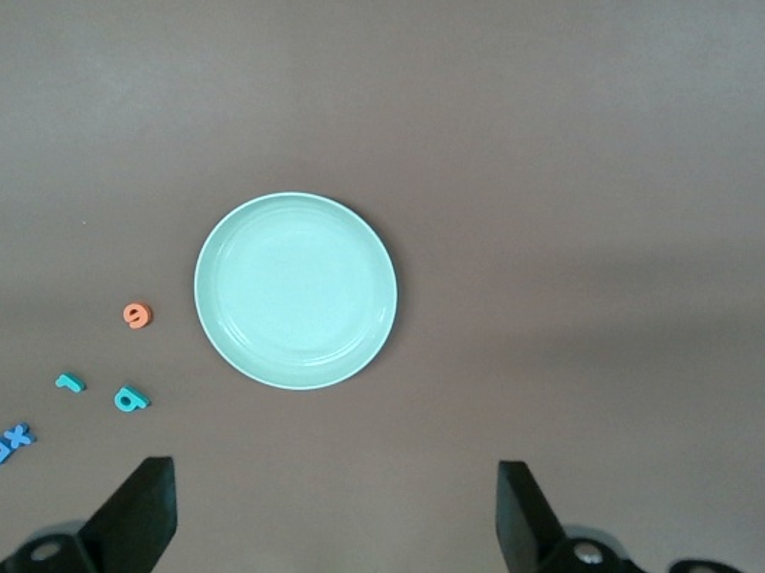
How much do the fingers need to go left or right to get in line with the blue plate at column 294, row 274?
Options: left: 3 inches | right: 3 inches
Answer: left: 3 inches
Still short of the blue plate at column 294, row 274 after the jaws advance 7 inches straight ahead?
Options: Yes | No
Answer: Yes
